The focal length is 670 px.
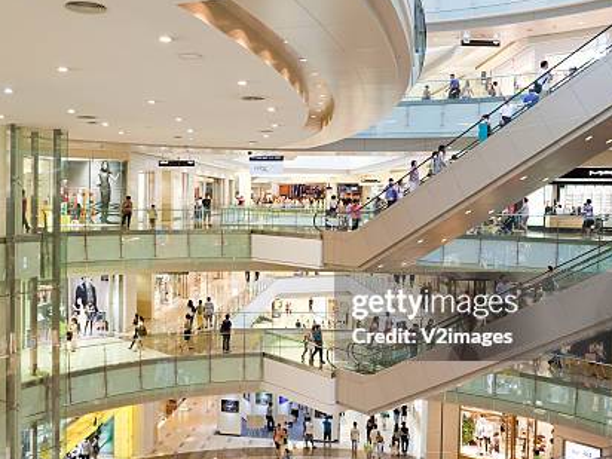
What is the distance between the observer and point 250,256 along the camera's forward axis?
815 inches

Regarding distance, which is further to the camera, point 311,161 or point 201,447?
point 311,161

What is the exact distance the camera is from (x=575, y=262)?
47.5 feet

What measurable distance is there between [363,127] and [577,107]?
4.97 metres

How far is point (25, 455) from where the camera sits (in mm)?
14954

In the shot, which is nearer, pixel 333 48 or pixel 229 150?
pixel 333 48

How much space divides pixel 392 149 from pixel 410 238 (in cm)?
864

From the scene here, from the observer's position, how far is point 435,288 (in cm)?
1919

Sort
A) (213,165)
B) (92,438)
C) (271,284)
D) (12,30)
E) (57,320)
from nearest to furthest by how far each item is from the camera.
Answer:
1. (12,30)
2. (57,320)
3. (92,438)
4. (271,284)
5. (213,165)

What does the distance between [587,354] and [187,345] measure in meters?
10.4

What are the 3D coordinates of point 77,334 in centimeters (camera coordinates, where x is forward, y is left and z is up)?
(2210, 766, -355)

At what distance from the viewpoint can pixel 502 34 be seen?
75.9 ft

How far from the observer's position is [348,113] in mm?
12725

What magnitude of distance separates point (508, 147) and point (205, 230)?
10.6 m

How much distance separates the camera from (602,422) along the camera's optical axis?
51.7 ft

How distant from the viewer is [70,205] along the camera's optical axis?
17.1 metres

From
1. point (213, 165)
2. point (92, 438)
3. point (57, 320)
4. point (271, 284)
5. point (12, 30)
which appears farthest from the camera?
point (213, 165)

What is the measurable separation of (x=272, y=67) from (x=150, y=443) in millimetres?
19062

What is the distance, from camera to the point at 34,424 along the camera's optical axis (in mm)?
15307

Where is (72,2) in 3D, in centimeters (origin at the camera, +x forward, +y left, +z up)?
(528, 190, 184)

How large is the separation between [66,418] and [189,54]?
12.2m

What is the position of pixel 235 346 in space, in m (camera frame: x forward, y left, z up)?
(19.35, 2.05, -3.38)
